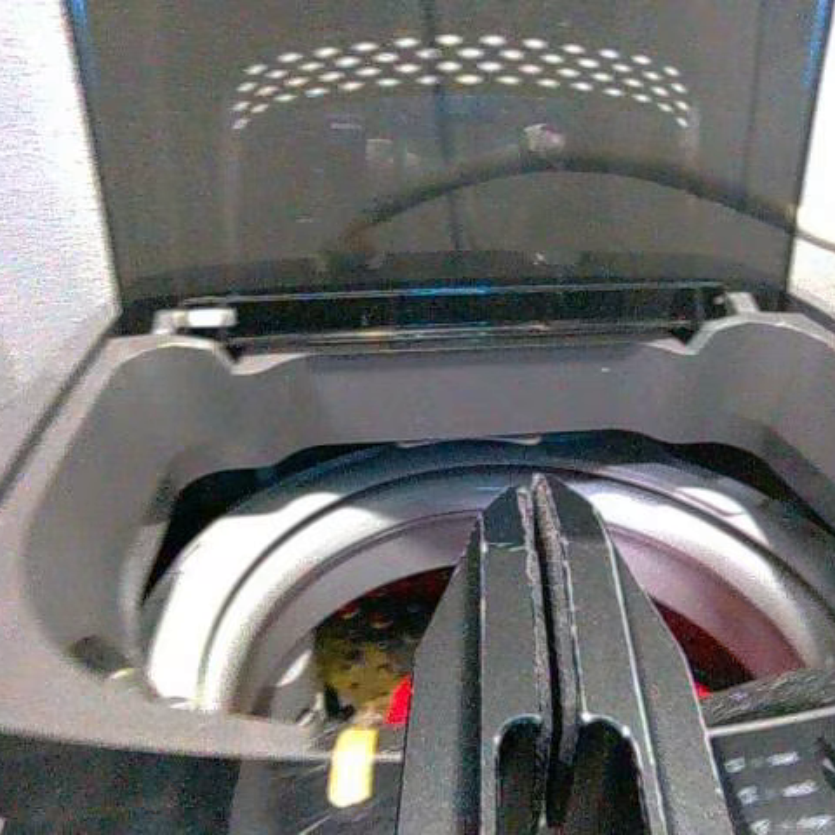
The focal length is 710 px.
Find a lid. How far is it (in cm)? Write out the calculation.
Location: (289, 143)
Endpoints: (98, 153), (804, 153)
Apparent span = 804 − 98 = 706 px
Real span ≈ 41.9 cm
Distance = focal length × real span / apparent span = 710 × 41.9 / 706 = 42.1 cm
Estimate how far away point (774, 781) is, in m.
0.175
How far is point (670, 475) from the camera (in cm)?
51.5
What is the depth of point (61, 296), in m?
0.555
